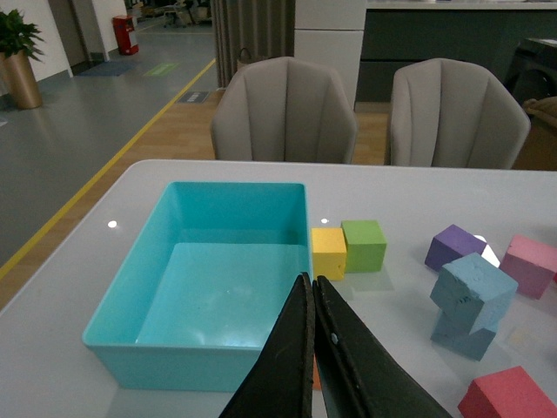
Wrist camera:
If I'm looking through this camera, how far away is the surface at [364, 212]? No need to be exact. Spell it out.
Seven hundred eleven millimetres
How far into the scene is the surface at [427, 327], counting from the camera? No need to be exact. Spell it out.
Four hundred seventy-nine millimetres
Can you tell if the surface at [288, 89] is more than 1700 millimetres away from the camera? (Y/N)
N
